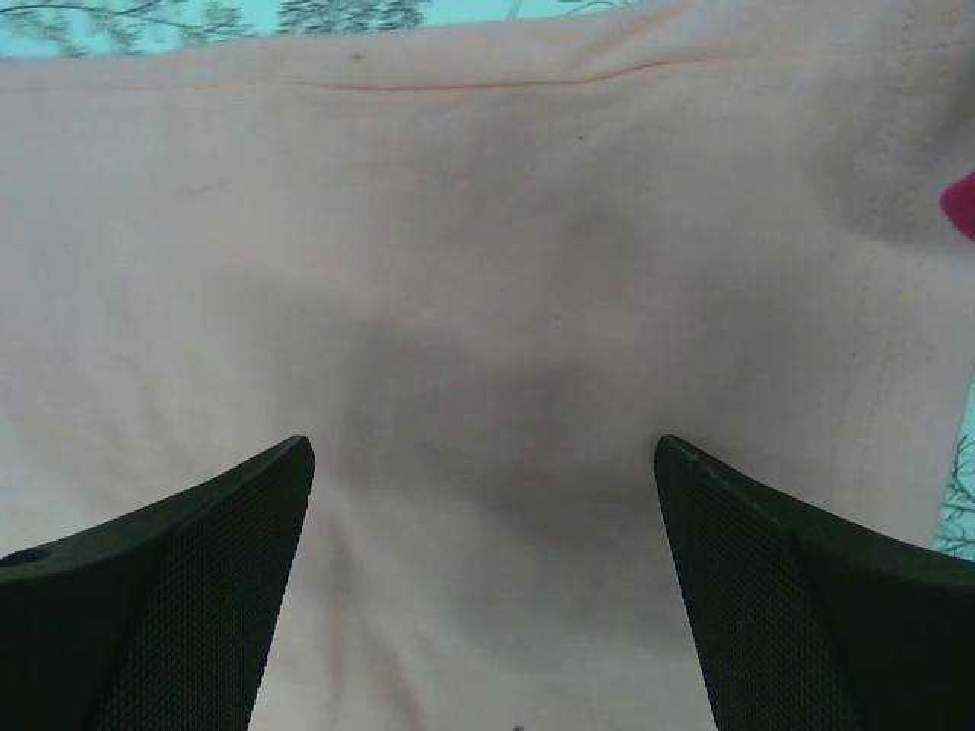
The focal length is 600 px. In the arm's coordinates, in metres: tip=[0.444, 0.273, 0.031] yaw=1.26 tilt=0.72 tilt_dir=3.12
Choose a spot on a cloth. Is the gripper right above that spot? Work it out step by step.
Cloth: at (485, 258)
Where the gripper would land: (497, 431)
Error right in the picture ≈ -0.003 m
Error up in the picture ≈ 0.046 m
Picture right, in the arm's axes = (cos(yaw), sin(yaw)) = (cos(1.26), sin(1.26)) = (0.306, 0.952)
Picture up, in the arm's axes = (-sin(yaw), cos(yaw)) = (-0.952, 0.306)
Move = error right × picture right + error up × picture up = -0.003 × (0.306, 0.952) + 0.046 × (-0.952, 0.306) = (-0.045, 0.011) m
Goal = tip + move = (0.444, 0.273) + (-0.045, 0.011) = (0.399, 0.284) m
Length of the move = √((-0.045)² + 0.011²) = 0.046 m
Lined up (within 0.02 m)? 0.046 ≥ 0.02, so no
